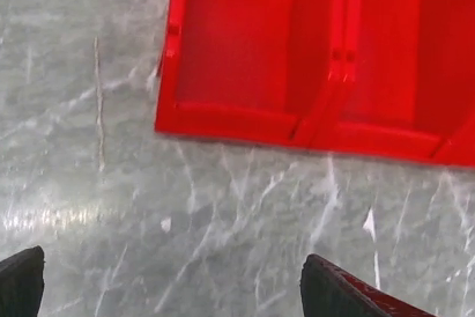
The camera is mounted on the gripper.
Operator: fingers to the red tray at pixel <304, 72> how far
Tell me briefly.
Robot: About 0.247 m.
